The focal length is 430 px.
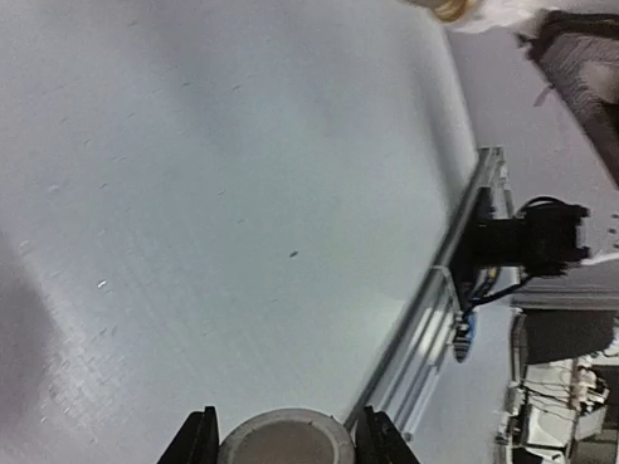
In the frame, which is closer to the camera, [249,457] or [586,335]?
[249,457]

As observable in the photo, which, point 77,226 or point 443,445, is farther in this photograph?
point 443,445

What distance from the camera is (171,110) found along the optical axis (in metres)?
0.200

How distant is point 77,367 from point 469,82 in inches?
24.38

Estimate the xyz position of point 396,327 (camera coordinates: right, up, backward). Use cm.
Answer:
(8.2, -9.0, -38.9)

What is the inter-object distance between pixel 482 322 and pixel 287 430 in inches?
23.19

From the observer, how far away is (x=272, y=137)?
0.847 ft

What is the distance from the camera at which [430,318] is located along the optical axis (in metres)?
0.429

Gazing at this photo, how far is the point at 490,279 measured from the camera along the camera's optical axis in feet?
1.786

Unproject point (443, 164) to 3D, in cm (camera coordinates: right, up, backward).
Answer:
(16.3, 8.1, -50.0)

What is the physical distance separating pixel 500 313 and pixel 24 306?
2.374ft

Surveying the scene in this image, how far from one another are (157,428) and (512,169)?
644 mm

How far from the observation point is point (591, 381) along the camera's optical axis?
7.551 ft

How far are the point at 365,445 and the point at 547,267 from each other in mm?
460

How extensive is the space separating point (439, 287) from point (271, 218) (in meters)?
0.260

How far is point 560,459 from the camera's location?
6.550 ft

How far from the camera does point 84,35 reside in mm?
160

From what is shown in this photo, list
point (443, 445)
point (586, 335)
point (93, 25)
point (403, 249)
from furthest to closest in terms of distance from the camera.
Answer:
point (586, 335)
point (443, 445)
point (403, 249)
point (93, 25)

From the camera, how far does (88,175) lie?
0.541ft

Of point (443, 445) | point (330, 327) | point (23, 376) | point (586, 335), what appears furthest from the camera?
point (586, 335)

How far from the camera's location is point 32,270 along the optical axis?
0.145 m

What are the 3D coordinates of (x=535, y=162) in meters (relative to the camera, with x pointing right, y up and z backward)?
(0.363, 0.107, -0.617)

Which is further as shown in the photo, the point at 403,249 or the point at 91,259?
the point at 403,249
